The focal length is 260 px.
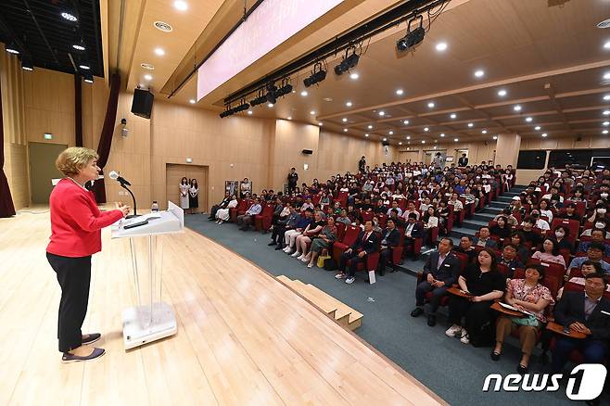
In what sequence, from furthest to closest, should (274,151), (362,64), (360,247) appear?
1. (274,151)
2. (362,64)
3. (360,247)

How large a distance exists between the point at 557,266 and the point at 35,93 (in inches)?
462

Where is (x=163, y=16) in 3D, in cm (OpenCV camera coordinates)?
(-207, -274, 386)

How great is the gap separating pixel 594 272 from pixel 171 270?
4654 mm

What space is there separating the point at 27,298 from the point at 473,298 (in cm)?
454

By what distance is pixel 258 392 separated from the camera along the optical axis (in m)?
1.58

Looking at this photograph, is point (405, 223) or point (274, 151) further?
point (274, 151)

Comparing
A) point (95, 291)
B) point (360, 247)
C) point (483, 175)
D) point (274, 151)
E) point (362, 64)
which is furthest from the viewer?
point (274, 151)

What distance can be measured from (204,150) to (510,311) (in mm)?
10259

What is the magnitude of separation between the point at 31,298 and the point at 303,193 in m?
8.36

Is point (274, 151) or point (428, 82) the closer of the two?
point (428, 82)

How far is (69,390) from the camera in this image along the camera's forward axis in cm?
153

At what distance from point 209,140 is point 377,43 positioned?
7629 mm

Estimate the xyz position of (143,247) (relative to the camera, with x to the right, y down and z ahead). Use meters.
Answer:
(-2.80, 0.76, 4.55)

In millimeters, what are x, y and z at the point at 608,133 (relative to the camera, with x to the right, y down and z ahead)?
(13447, -3100, 11664)

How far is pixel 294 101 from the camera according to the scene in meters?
8.75

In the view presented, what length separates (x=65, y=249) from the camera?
5.15 feet

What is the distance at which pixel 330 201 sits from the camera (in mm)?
8852

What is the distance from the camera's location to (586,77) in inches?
226

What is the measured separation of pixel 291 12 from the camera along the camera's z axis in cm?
278

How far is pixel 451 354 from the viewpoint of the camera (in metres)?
2.63

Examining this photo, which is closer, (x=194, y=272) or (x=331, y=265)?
(x=194, y=272)

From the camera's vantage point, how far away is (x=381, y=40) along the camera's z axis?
4.56 meters
